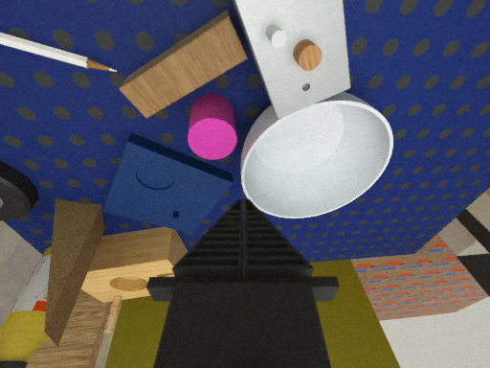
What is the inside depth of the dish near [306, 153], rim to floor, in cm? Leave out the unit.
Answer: 6
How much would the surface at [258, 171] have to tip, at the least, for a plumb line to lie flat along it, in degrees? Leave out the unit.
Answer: 29
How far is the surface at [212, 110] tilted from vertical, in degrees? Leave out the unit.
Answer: 0
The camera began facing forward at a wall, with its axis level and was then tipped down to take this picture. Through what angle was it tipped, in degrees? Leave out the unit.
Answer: 45
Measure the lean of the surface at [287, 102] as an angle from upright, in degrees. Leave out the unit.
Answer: 90
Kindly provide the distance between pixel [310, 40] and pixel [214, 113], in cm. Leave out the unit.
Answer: 9
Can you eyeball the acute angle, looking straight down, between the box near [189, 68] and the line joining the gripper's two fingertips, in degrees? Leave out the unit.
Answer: 27
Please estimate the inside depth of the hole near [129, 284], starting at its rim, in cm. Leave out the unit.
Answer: 2
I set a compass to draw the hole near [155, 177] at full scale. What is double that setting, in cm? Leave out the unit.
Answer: 4
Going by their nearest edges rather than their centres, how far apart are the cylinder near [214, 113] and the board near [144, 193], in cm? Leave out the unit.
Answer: 4
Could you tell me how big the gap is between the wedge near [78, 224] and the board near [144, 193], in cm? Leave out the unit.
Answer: 1
